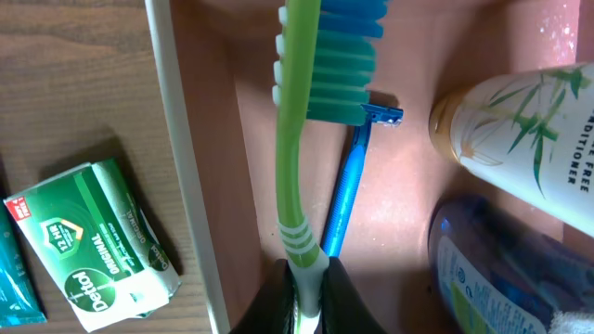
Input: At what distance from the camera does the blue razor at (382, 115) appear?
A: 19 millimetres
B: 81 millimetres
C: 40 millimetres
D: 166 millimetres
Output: D
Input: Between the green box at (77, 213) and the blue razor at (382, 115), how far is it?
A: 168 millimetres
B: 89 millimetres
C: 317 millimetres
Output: A
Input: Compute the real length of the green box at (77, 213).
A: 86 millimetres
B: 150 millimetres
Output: A
